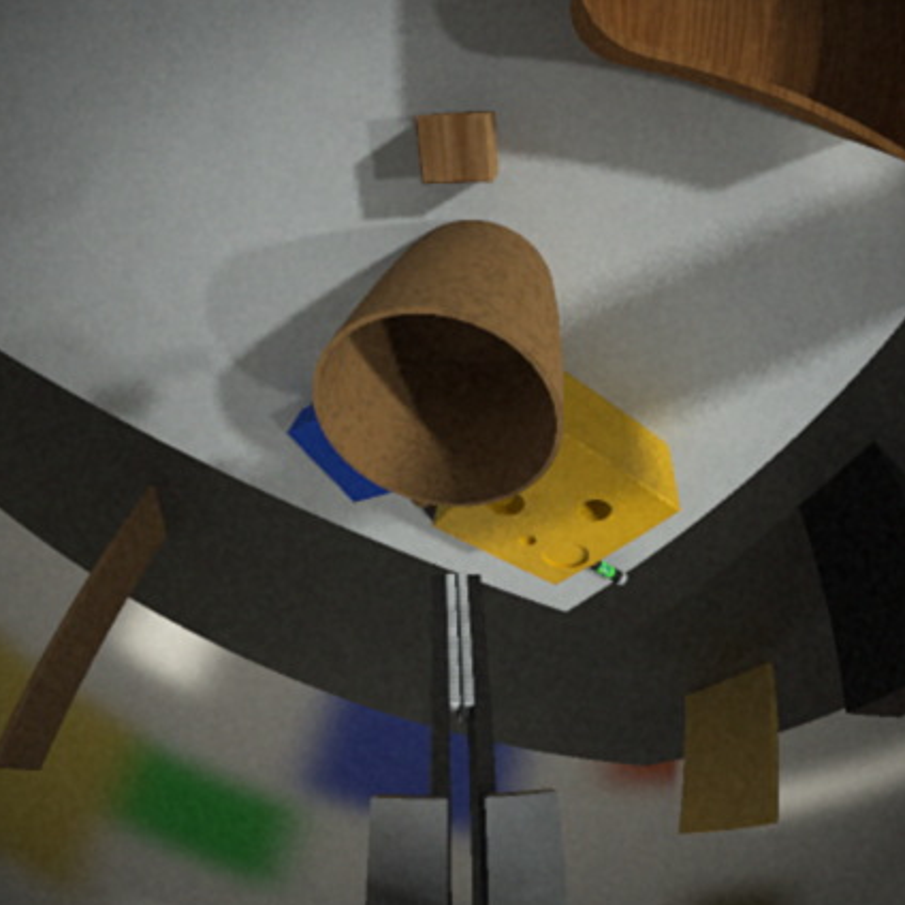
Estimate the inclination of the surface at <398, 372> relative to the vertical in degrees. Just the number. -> 2
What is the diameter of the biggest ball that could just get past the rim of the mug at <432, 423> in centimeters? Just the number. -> 8.1
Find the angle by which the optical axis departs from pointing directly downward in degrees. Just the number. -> 46
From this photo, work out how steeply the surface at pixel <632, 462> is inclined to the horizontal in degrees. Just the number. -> 90
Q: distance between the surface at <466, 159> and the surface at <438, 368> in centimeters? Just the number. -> 10.9
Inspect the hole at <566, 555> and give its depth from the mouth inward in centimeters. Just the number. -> 0.3
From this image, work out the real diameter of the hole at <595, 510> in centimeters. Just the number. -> 1.8
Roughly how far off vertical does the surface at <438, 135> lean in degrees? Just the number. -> 90
